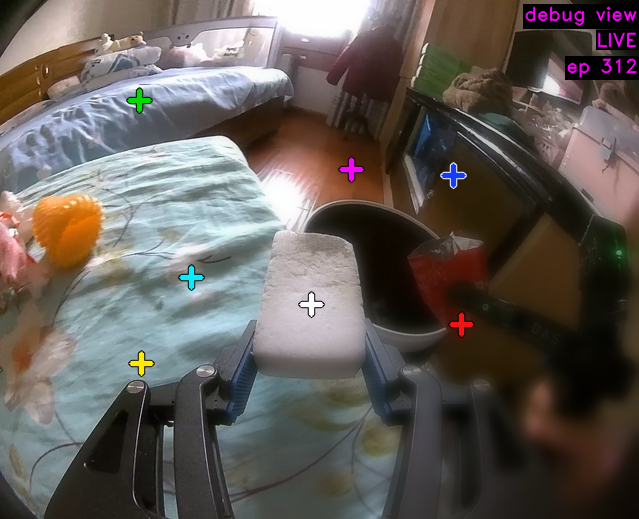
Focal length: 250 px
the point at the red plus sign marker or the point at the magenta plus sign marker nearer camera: the point at the red plus sign marker
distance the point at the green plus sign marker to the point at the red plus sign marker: 824 mm
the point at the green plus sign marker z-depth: 450 mm
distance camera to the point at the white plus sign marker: 107 mm
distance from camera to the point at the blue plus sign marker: 476 mm
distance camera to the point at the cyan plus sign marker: 165 mm
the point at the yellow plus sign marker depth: 116 mm
